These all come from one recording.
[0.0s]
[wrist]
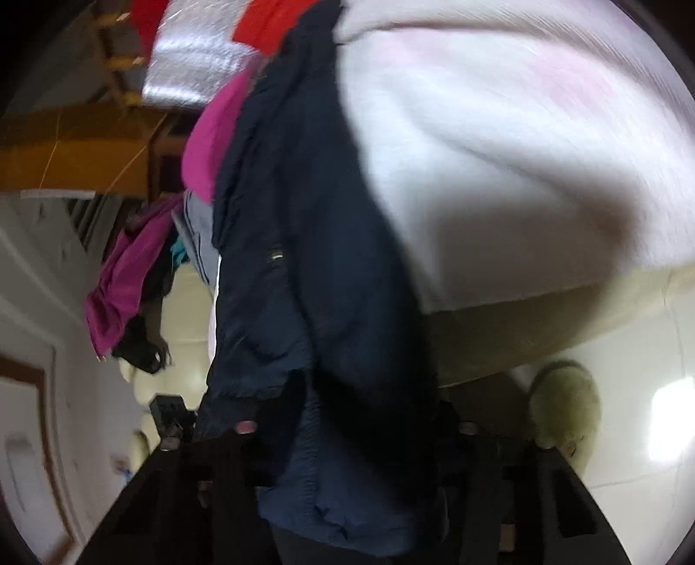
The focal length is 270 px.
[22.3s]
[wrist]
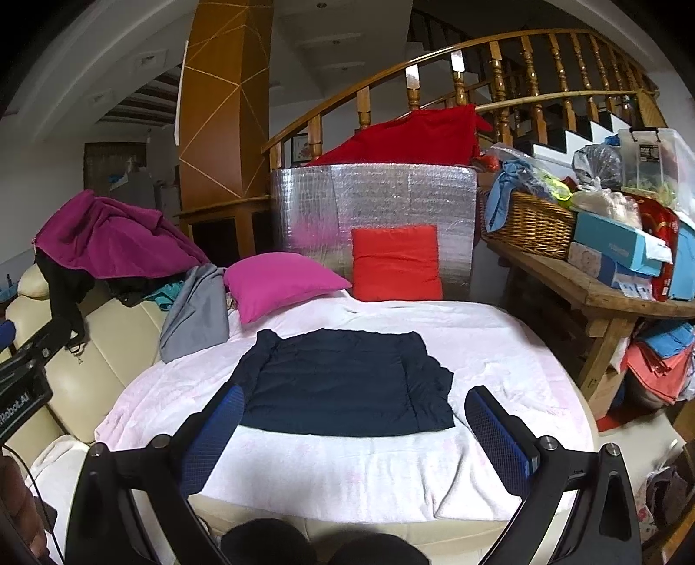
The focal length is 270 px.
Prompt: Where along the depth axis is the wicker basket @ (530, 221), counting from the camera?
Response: Roughly 757 millimeters

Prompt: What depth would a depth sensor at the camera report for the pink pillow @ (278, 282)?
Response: Roughly 858 millimeters

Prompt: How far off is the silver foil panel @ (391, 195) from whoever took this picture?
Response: Roughly 1183 millimeters

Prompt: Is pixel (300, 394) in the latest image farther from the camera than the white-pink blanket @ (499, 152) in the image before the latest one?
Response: Yes

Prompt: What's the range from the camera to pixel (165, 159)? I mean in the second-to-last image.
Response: Roughly 836 millimeters

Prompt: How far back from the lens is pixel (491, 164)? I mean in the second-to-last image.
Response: Roughly 64 millimeters

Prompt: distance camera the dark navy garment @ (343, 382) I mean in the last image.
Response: Roughly 541 millimeters

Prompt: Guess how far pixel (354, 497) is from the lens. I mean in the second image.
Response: Roughly 369 millimeters

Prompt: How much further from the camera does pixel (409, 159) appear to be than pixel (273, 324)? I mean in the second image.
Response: Roughly 199 millimeters

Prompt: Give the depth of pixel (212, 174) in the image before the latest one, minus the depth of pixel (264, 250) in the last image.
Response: -662 millimeters

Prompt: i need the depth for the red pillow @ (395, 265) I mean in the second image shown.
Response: Roughly 1156 millimeters

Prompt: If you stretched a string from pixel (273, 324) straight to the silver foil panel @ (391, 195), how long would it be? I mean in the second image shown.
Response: Roughly 796 millimeters

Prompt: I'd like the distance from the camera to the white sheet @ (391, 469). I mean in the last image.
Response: Roughly 409 millimeters

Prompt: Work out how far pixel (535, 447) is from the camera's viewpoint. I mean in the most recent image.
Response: Roughly 62 millimeters

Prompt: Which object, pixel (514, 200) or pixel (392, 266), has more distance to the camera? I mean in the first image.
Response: Pixel (392, 266)

